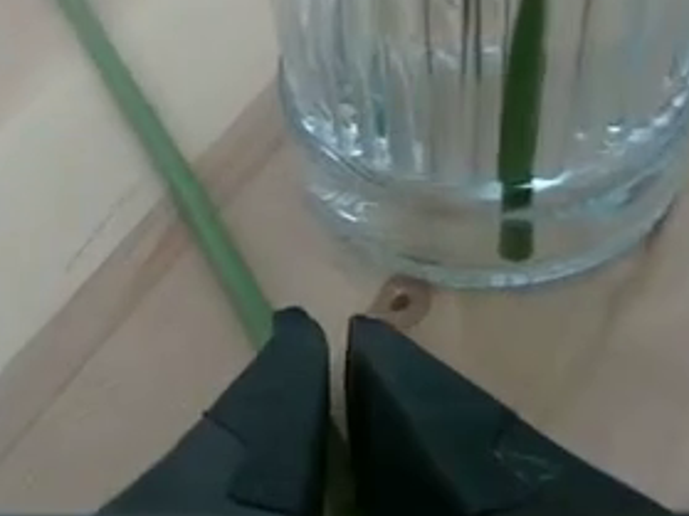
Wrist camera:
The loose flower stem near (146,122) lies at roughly 15cm from the camera.
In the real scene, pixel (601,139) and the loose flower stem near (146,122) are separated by 8cm, point to point.
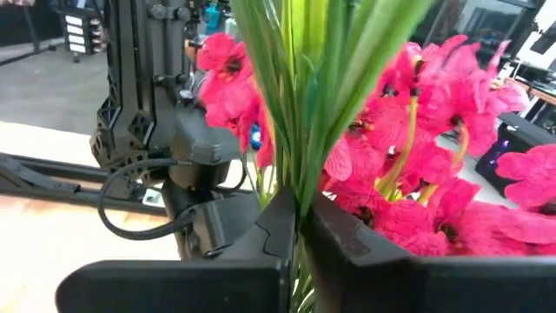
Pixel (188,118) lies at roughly 24cm from the camera.
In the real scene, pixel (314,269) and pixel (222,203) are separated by 14cm, point to point.
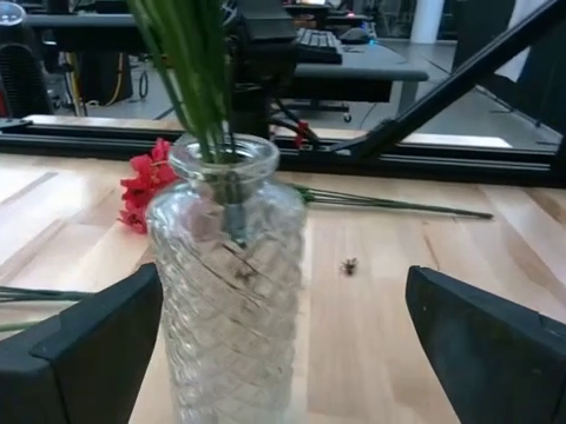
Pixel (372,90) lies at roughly 74cm from the camera.
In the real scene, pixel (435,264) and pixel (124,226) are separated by 26cm, point to point.
